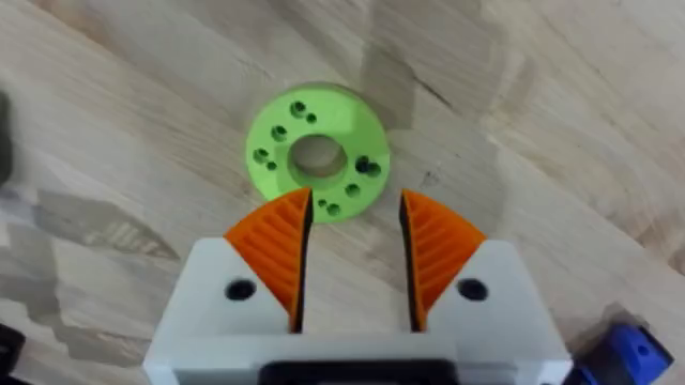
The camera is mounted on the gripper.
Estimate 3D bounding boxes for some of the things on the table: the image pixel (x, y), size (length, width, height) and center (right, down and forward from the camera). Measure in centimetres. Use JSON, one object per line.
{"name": "green round disc", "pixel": [333, 111], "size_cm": [8.5, 8.1, 2.0], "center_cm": [-1.3, -2.7, 24.3]}

